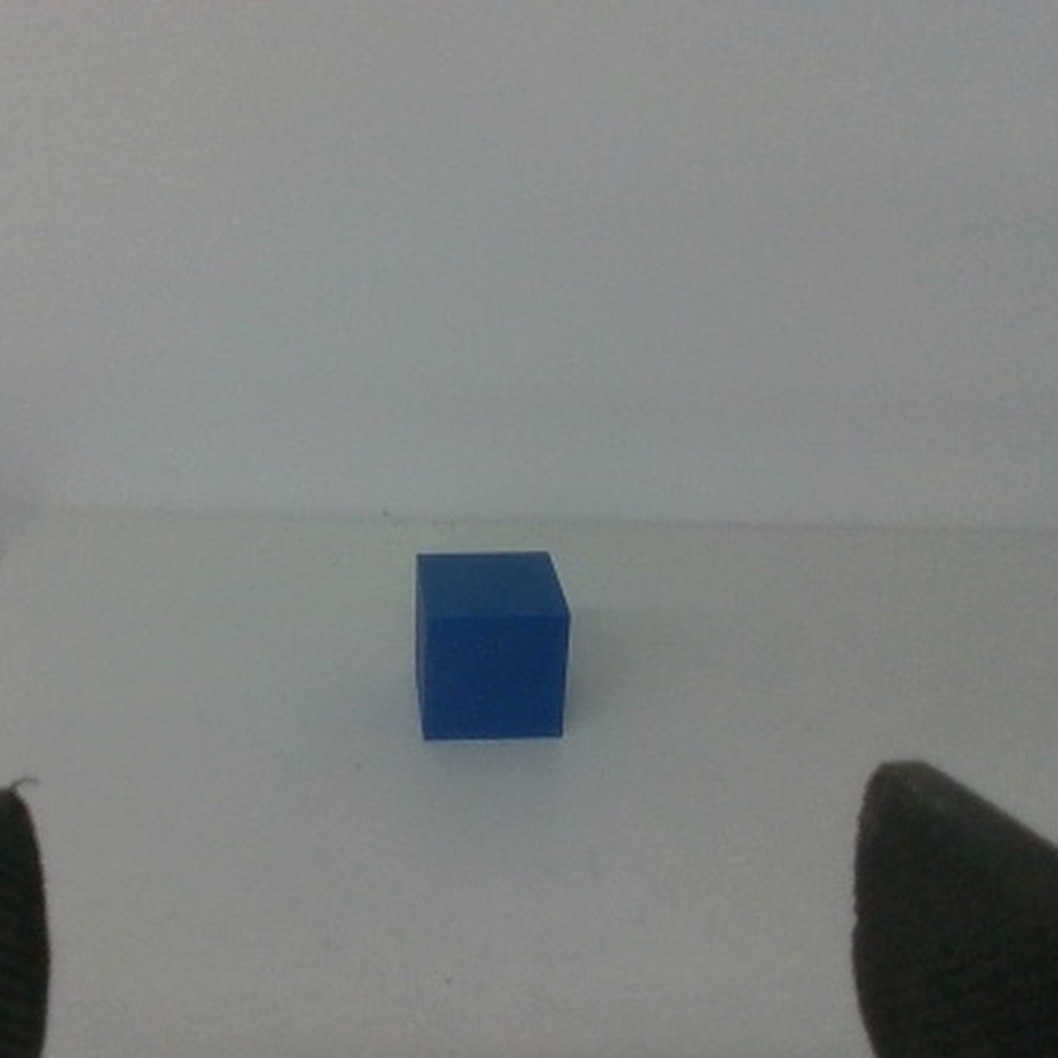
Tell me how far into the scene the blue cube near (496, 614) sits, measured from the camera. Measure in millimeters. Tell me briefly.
Looking through the camera, the blue cube near (496, 614) is about 441 millimeters away.
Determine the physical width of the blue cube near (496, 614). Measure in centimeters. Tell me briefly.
From the image, the width of the blue cube near (496, 614) is estimated at 5.0 centimeters.
